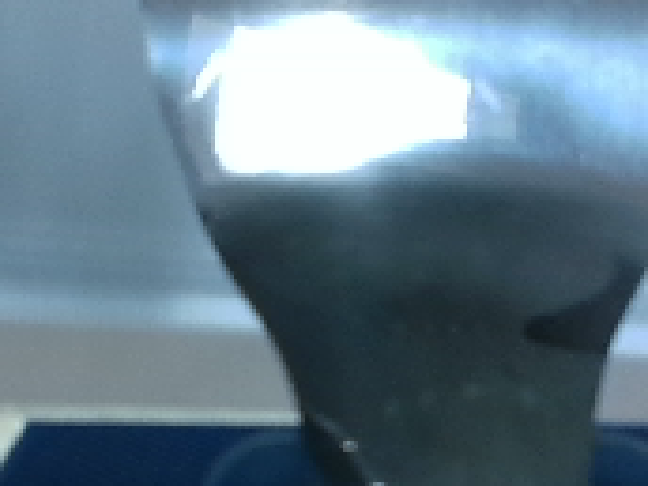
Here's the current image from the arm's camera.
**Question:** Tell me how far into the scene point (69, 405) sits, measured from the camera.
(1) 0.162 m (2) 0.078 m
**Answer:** (1) 0.162 m

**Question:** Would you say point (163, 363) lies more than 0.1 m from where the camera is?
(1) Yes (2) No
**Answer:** (1) Yes

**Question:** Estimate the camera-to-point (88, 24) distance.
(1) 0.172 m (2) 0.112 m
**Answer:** (1) 0.172 m

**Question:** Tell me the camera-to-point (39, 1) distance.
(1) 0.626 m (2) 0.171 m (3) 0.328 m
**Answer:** (2) 0.171 m

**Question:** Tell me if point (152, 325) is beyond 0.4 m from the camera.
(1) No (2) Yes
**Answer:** (1) No

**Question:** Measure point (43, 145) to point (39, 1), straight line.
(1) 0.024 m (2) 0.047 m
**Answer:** (1) 0.024 m

